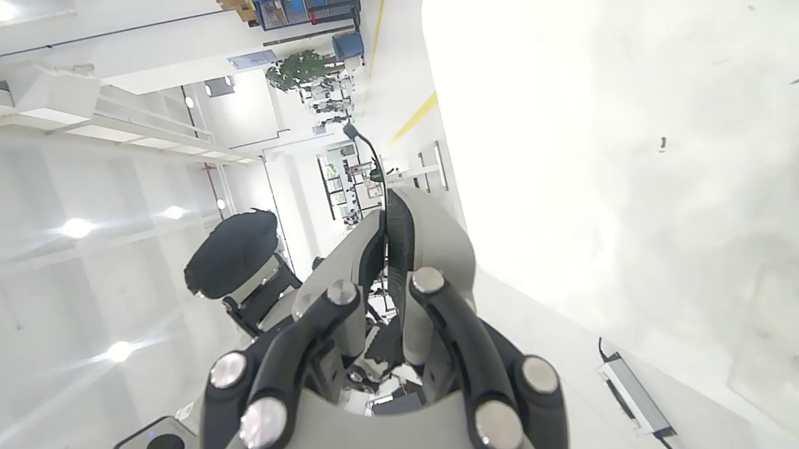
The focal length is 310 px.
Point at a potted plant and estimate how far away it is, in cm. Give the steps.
Location: (303, 67)
Endpoints: (268, 82), (324, 58)
Apparent size = √((324 - 268)² + (82 - 58)²) = 61 px
Actual size ≈ 104.6 cm
Depth = focal length × actual size / apparent size = 310 × 104.6 / 61 = 531.6 cm
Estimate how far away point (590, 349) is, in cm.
145.2
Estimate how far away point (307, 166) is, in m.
7.192
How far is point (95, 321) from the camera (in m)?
4.185
